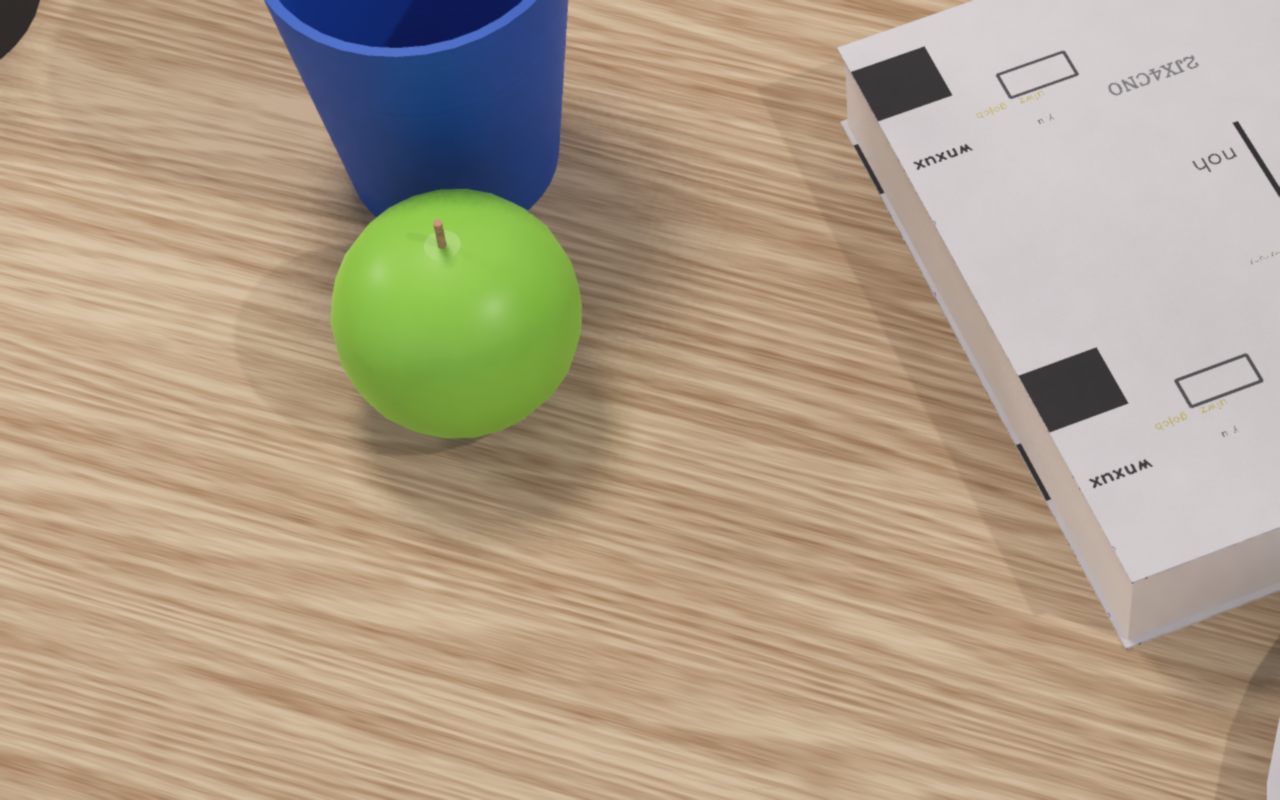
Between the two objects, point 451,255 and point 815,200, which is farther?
point 815,200

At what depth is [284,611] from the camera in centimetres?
91.2

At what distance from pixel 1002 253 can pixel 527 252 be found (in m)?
0.13

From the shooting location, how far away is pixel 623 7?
40.29 inches

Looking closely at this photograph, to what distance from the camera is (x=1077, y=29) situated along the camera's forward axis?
95.9cm

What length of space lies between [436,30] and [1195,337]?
0.821ft

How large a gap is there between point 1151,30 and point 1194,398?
12.7cm

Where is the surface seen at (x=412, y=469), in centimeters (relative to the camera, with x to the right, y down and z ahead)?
(-6.4, 1.9, 93.4)

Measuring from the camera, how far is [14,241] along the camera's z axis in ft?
3.25

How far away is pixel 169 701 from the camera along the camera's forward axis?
899 mm

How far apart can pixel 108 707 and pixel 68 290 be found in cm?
14.2

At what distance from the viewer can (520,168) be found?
3.146ft

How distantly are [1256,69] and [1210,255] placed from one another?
67mm

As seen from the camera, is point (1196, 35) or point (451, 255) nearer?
point (451, 255)

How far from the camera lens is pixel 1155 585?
2.844ft

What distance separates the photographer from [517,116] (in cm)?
93.4

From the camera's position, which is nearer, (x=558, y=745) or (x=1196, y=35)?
(x=558, y=745)

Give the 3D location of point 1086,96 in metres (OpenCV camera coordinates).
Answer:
(0.127, -0.086, 0.946)

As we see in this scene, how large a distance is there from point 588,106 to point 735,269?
0.251 feet

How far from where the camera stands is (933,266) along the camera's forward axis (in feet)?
3.11

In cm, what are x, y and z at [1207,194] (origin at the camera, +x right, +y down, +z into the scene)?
(15.7, -5.7, 92.3)
